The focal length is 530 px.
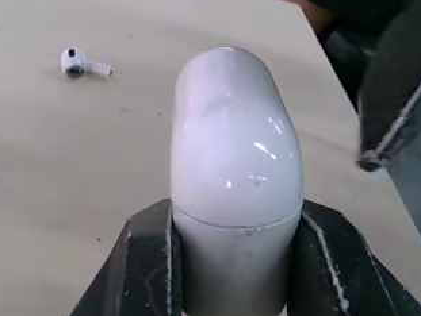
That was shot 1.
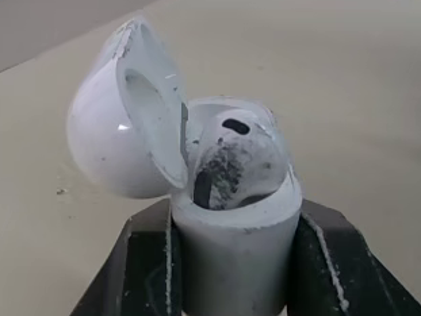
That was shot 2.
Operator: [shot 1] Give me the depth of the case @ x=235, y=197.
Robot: I'd estimate 2.9 inches.
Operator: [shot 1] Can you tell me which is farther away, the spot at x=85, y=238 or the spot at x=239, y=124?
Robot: The spot at x=85, y=238 is deeper.
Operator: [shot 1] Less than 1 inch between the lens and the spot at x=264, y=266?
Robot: No
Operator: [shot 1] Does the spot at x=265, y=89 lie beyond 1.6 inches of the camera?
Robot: Yes
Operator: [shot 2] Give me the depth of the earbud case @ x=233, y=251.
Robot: That's 2.9 inches.
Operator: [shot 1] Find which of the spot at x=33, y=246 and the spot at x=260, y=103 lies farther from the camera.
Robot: The spot at x=33, y=246 is further away.
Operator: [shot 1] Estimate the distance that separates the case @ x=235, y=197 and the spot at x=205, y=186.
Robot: The distance is about 0.2 inches.
